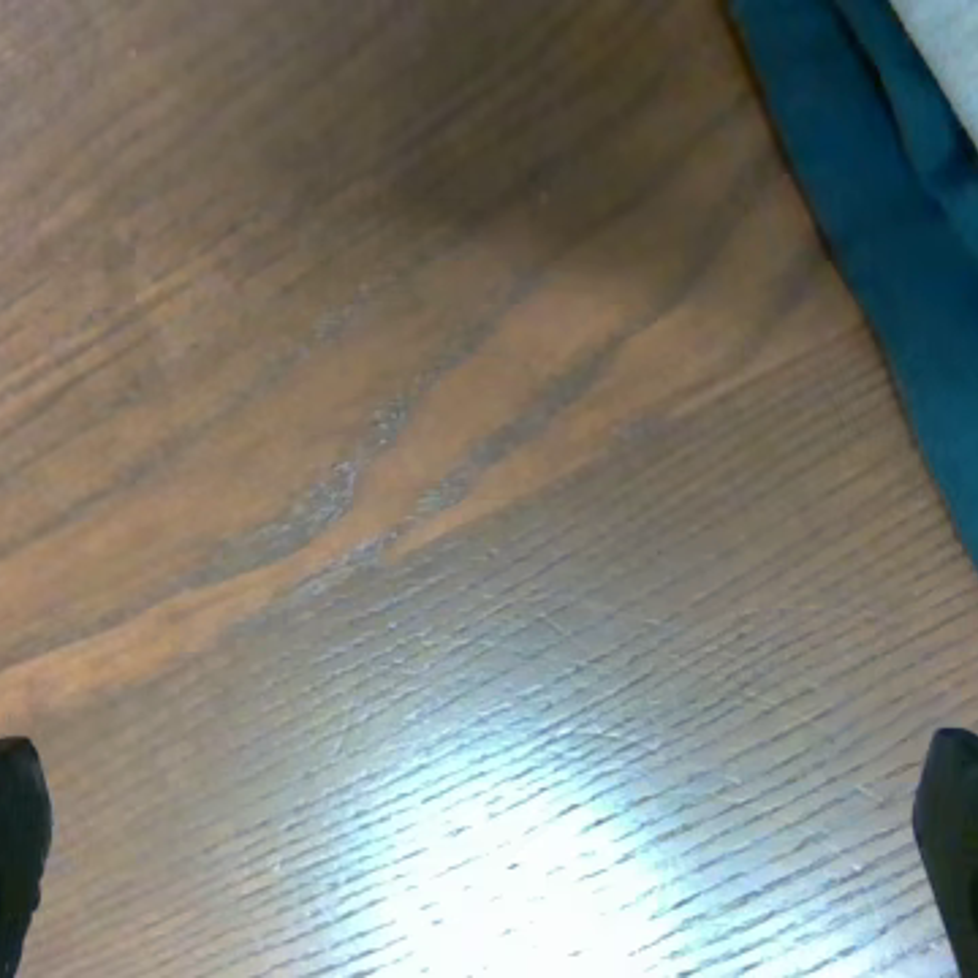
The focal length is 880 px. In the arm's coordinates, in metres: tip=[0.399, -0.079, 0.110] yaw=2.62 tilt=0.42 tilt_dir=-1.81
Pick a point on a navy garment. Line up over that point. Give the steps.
Navy garment: at (922, 408)
Spot straight below the gripper: (539, 618)
Error right in the image ≈ 0.086 m
Error up in the image ≈ 0.052 m
Image right, in the arm's axes = (cos(yaw), sin(yaw)) = (cos(2.62), sin(2.62)) = (-0.867, 0.498)
Image up, in the arm's axes = (-sin(yaw), cos(yaw)) = (-0.498, -0.867)
Move = error right × image right + error up × image up = 0.086 × (-0.867, 0.498) + 0.052 × (-0.498, -0.867) = (-0.100, -0.002) m
Goal = tip + move = (0.399, -0.079) + (-0.100, -0.002) = (0.299, -0.081) m
Distance to move = √((-0.100)² + (-0.002)²) = 0.100 m
Lined up before the move (within 0.02 m)? 0.100 ≥ 0.02, so no
